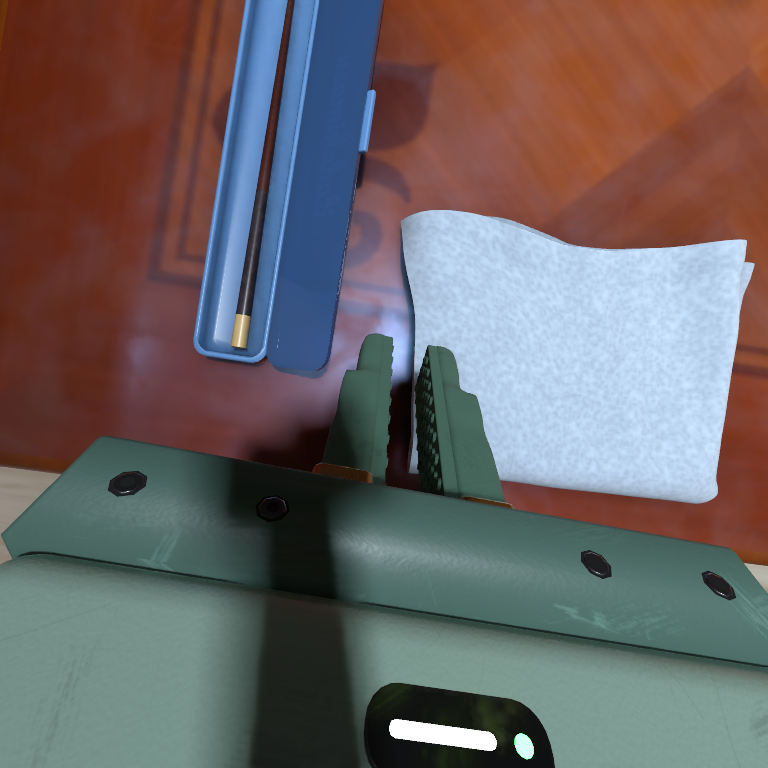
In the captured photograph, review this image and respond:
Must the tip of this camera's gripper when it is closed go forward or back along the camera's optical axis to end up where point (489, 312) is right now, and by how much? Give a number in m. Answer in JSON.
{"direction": "forward", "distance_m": 0.054}

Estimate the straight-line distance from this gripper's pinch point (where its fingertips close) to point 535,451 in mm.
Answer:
95

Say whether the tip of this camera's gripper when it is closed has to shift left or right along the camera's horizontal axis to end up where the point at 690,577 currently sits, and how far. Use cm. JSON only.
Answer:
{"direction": "right", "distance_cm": 4.1}

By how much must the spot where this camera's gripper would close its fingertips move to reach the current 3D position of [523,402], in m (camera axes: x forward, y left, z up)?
(0.053, -0.064, -0.018)

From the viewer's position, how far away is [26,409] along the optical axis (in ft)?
0.698

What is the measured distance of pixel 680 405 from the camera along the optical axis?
0.688 feet

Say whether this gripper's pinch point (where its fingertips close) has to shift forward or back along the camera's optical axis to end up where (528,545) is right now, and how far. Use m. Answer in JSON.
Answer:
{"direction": "back", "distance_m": 0.090}

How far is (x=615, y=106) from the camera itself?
23.2 cm

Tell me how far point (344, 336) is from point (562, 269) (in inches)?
4.77

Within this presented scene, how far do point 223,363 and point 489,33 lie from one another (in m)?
0.241

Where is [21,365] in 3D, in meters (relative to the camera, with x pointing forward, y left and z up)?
(0.213, 0.194, 0.010)

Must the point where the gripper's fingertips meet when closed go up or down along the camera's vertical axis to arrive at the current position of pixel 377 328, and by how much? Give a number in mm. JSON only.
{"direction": "up", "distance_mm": 23}

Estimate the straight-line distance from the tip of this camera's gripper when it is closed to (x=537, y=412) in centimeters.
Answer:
9.2

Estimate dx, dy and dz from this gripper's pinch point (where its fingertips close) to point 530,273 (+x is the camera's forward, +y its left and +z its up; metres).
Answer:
(0.055, -0.069, 0.050)

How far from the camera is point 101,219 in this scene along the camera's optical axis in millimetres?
215

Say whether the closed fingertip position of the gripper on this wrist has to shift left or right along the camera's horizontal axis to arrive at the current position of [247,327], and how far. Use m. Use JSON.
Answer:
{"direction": "left", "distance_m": 0.080}

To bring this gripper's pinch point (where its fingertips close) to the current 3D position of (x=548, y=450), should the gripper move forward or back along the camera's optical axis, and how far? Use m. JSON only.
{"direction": "forward", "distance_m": 0.051}

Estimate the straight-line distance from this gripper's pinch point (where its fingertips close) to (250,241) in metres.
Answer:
0.118

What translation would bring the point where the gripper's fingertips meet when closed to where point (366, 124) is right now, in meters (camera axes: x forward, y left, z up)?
(0.037, 0.016, 0.116)

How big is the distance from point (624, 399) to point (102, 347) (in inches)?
11.03
